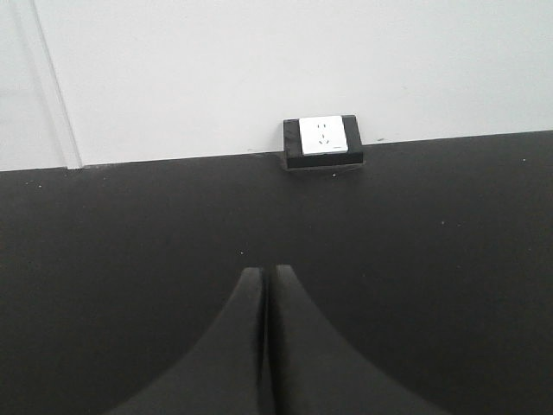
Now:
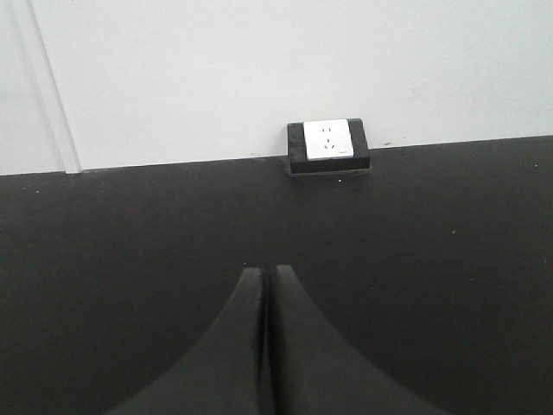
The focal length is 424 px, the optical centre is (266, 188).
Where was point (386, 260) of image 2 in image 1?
[377, 250]
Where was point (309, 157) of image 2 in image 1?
[305, 153]
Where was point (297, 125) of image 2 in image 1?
[293, 122]
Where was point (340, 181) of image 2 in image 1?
[334, 175]
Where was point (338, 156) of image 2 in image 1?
[332, 152]
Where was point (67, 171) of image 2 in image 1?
[69, 167]
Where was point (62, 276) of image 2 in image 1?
[65, 266]
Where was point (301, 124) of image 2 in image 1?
[296, 120]
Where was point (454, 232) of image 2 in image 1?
[443, 223]
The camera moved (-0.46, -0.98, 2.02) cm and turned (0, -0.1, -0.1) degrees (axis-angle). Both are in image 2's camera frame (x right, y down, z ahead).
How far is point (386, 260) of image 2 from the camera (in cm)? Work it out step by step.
Match in image 1: (377, 250)
Lens distortion: small
Without the rotation = (377, 250) rotated by (0, 0.1, 0.1) degrees = (378, 250)
Parallax in y = 250 - 260 = -10 px
Pixels from centre = 250 - 188 = 62 px
Depth = (focal length · move down - pixels from centre · move ahead) / parallax = (424 · (-0.98) - 62 · 2.02) / (-10) = (-415.52 - 125.24) / (-10) = -540.76 / (-10) = 54.1 cm
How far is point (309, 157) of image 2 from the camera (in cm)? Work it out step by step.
Match in image 1: (305, 153)
Lens distortion: small
Without the rotation = (305, 153) rotated by (0, 0.1, 0.1) degrees = (306, 153)
Parallax in y = 153 - 157 = -4 px, too small to triangulate
Estimated depth ≈ 77.2 cm
